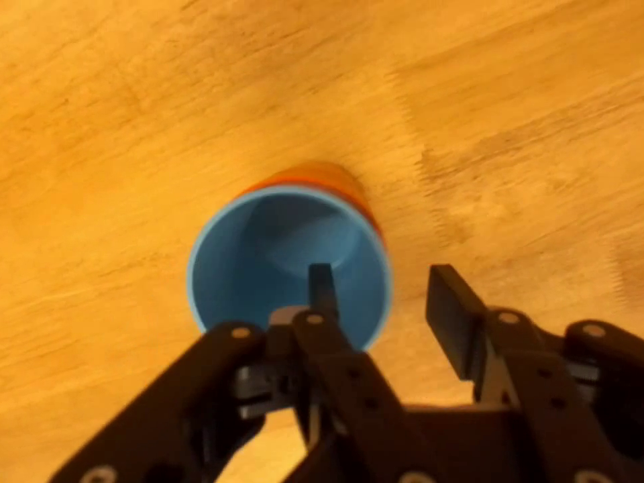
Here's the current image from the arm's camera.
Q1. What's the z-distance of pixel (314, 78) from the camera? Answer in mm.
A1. Roughly 259 millimetres from the viewpoint.

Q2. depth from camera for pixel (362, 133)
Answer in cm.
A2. About 26.7 centimetres from the camera.

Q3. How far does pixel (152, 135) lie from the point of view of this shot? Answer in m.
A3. Approximately 0.280 metres.

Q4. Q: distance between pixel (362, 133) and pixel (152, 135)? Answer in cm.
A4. Roughly 12.0 centimetres.

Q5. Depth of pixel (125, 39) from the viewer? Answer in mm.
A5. Pixel (125, 39) sits about 262 millimetres away.

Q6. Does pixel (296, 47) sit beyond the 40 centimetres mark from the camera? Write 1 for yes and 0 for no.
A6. 0

